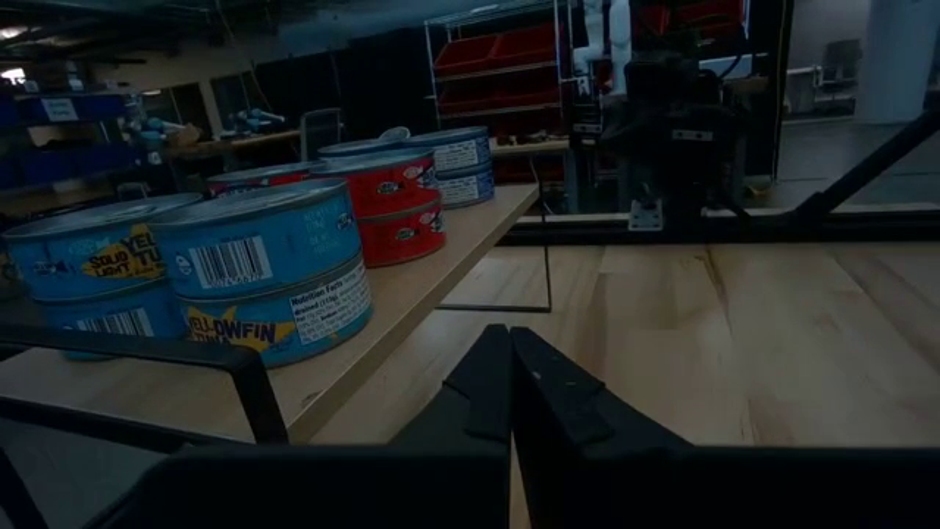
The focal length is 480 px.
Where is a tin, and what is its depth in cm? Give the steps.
Location: (403, 235)
Endpoints: (398, 213), (409, 261)
Size in pixels = √((409 − 398)² + (261 − 213)²) = 49 px
Real size ≈ 3.2 cm
Depth = focal length × real size ÷ size in pixels = 480 × 3.2 ÷ 49 = 31.3 cm
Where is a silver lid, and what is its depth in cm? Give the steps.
Location: (266, 200)
Endpoints: (148, 222), (343, 186)
Size in pixels = √((343 − 148)² + (222 − 186)²) = 198 px
Real size ≈ 7.8 cm
Depth = focal length × real size ÷ size in pixels = 480 × 7.8 ÷ 198 = 18.9 cm
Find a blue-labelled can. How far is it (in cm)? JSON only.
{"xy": [246, 243], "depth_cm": 18.2}
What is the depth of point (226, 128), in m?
3.78
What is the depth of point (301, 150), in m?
3.40
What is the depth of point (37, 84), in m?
3.46
